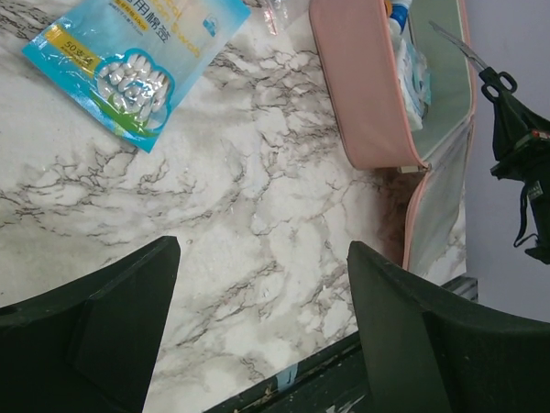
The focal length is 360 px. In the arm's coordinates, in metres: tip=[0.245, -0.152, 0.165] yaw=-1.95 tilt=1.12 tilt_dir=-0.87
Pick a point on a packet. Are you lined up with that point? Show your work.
Packet: at (130, 50)
Where the gripper would land if lowered straight down: (118, 238)
Gap right in the picture ≈ -0.002 m
Gap up in the picture ≈ 0.131 m
Picture right, in the arm's axes = (cos(yaw), sin(yaw)) = (cos(-1.95), sin(-1.95)) = (-0.370, -0.929)
Picture up, in the arm's axes = (-sin(yaw), cos(yaw)) = (0.929, -0.370)
Move = gap right × picture right + gap up × picture up = -0.002 × (-0.370, -0.929) + 0.131 × (0.929, -0.370) = (0.122, -0.047) m
New position = tip + move = (0.245, -0.152) + (0.122, -0.047) = (0.367, -0.199) m
Length of the move = √(0.122² + (-0.047)²) = 0.131 m
Lined up (within 0.02 m)? 0.131 ≥ 0.02, so no
